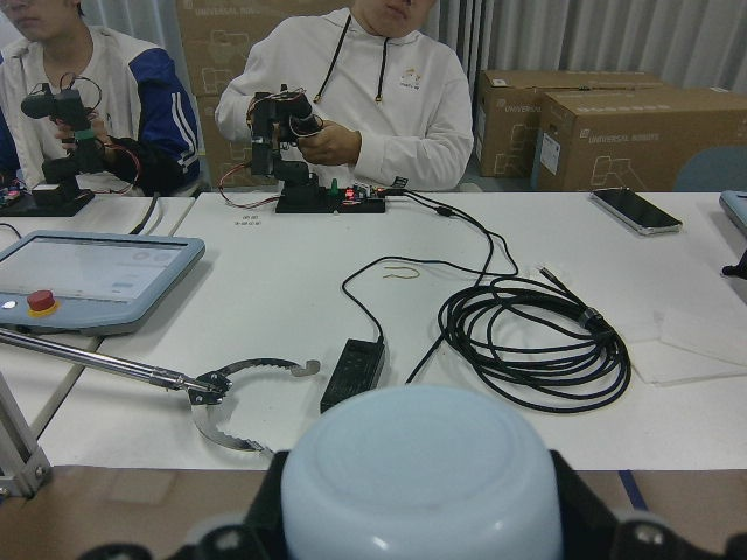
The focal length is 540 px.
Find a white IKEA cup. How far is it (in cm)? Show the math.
Pixel: (416, 471)
Edges: (284, 472), (553, 472)
Apparent size = 553 - 284 = 269 px
Physical size ~ 5.8 cm
Depth = focal length * physical size / apparent size = 540 * 5.8 / 269 = 11.6 cm
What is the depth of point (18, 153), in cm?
130.7
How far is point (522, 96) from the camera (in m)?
2.685
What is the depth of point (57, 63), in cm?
123.0
